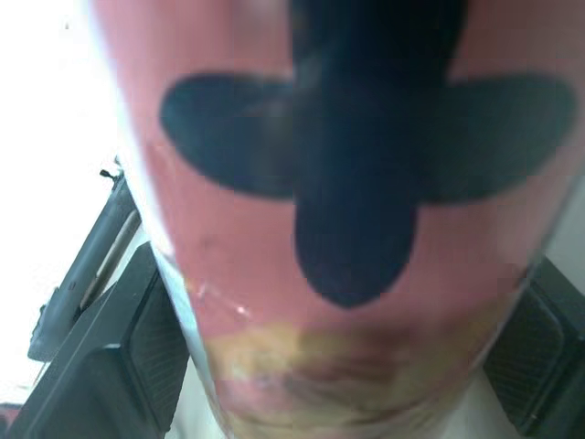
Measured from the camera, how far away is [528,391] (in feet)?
0.202

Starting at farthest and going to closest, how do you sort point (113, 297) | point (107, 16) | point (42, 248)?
point (42, 248) > point (113, 297) > point (107, 16)

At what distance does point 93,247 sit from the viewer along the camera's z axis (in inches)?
14.86

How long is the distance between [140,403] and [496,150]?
0.067 metres

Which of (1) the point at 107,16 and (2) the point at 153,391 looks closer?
(1) the point at 107,16

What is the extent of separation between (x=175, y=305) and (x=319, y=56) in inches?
1.72

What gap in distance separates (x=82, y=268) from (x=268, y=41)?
1.328ft

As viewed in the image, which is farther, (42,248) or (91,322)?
(42,248)

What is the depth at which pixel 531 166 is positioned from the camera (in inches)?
1.83

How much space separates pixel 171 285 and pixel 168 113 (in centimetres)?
2.6

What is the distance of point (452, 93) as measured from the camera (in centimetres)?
4.0

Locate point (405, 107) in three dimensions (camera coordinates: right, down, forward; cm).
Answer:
(1.3, -1.3, 4.1)

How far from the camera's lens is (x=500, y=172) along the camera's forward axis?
0.046 metres

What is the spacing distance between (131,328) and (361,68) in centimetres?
5.1

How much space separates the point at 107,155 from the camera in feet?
1.784

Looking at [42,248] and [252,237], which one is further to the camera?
[42,248]

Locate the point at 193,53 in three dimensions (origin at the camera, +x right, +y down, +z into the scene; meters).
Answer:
(-0.011, -0.018, 0.040)

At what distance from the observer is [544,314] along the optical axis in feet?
0.191

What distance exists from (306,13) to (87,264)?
0.410 metres

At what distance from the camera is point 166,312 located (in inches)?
2.57

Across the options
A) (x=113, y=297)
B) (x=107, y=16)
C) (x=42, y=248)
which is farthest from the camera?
(x=42, y=248)

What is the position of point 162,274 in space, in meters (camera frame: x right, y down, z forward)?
(-0.021, 0.009, 0.058)

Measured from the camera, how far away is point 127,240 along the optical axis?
15.66 inches
